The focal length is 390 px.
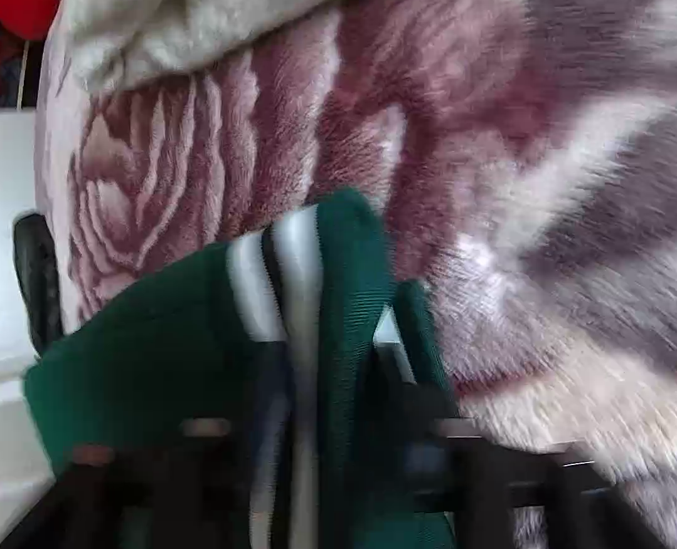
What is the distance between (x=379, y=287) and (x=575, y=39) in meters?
0.104

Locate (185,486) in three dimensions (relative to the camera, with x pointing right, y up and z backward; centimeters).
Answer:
(-3.0, -4.3, -6.5)

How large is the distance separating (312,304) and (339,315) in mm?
12

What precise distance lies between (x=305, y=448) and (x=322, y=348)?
0.034 metres

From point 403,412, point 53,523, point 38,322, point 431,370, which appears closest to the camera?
point 53,523

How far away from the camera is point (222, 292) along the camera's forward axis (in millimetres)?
140

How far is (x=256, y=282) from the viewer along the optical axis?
0.137m

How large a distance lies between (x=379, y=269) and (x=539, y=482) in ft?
0.261

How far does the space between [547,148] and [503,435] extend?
0.102m

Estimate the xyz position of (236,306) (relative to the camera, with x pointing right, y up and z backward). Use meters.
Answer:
(-0.037, -0.012, -0.139)

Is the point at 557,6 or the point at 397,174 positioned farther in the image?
the point at 397,174

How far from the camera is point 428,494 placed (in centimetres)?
6.9

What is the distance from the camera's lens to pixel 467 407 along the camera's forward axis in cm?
13.5

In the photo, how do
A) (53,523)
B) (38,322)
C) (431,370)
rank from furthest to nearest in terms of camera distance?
(38,322)
(431,370)
(53,523)

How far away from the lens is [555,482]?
0.215 ft

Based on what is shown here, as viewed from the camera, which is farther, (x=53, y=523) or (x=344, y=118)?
(x=344, y=118)

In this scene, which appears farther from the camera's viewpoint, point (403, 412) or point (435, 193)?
point (435, 193)

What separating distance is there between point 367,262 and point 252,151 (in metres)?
0.098

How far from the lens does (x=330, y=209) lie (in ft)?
0.438

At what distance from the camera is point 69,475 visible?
6.3 cm

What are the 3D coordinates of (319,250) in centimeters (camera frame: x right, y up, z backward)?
(-0.6, 0.8, -13.1)

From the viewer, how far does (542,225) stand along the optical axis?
0.110m

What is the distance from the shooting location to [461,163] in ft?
0.401
